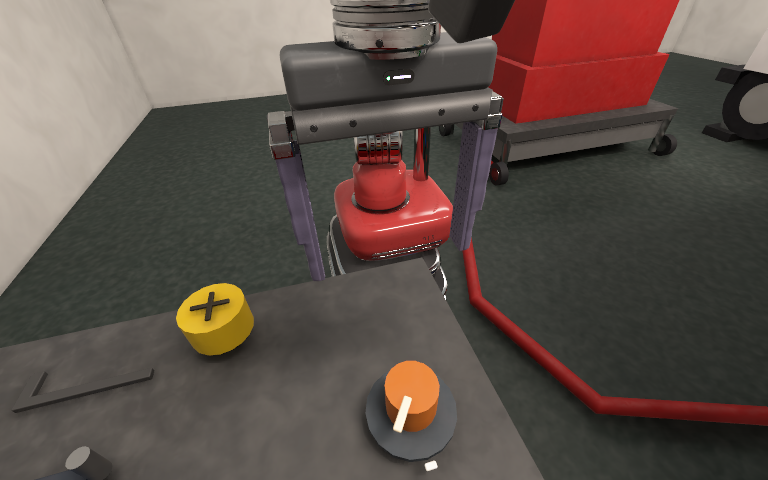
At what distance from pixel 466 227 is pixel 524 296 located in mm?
1644

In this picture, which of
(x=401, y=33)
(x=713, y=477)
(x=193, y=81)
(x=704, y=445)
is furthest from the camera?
(x=193, y=81)

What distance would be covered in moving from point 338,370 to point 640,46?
10.778 feet

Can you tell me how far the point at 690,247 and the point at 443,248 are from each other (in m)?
1.49

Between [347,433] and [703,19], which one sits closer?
[347,433]

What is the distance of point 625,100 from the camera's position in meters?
2.73

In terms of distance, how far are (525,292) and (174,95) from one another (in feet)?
16.11

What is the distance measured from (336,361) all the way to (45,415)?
0.41m

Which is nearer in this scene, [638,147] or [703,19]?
[638,147]

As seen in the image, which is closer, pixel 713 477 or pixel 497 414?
pixel 497 414

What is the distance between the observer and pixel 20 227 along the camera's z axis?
2.11 metres

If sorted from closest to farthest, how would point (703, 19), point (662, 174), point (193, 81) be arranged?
point (662, 174)
point (193, 81)
point (703, 19)

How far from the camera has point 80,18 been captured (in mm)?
3220

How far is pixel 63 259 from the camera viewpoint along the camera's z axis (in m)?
2.12

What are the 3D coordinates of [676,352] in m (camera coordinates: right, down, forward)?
(1.308, 0.503, 1.497)

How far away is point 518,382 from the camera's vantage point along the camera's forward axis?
1.41m

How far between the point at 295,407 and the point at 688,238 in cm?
260.5

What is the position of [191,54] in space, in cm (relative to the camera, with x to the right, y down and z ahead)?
(-241.7, -232.9, 420.3)

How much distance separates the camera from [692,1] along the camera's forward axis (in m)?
5.57

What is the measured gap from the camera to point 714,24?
17.683 feet

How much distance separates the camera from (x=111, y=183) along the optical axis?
2.88 metres

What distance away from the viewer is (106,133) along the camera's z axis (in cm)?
327.0

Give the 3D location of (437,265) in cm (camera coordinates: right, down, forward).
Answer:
(16.3, 7.8, 102.0)
